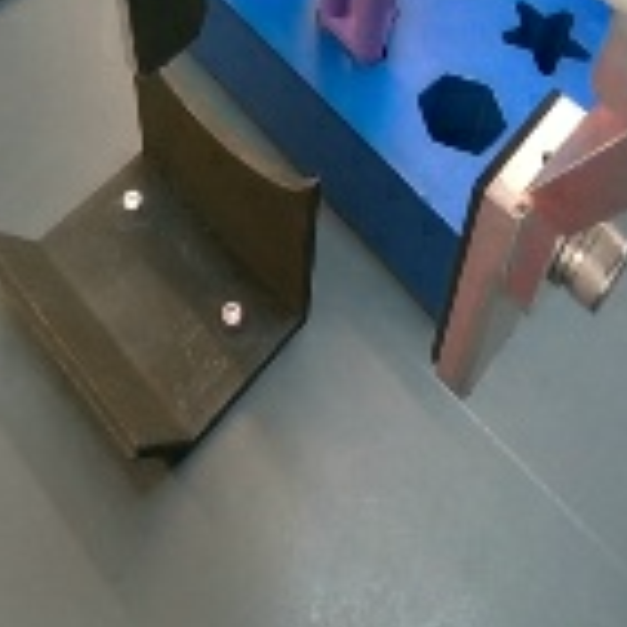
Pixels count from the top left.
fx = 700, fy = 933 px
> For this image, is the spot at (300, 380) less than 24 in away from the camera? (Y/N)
Y
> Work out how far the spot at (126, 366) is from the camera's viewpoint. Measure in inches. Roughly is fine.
12
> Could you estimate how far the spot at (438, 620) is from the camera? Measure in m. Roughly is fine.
0.29
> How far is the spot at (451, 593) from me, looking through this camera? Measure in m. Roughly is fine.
0.29
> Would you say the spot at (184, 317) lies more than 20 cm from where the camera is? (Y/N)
Y
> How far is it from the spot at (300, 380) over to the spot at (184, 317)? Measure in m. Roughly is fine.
0.06
